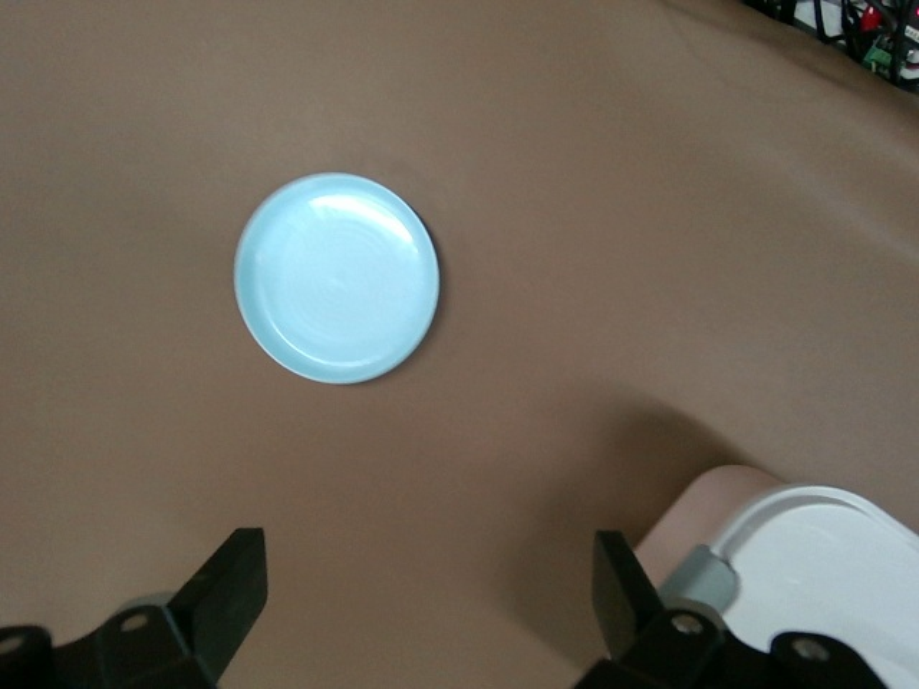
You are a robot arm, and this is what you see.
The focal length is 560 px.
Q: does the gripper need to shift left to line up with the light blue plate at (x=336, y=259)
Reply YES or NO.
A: YES
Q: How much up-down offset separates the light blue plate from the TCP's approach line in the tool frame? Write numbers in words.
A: up twelve centimetres
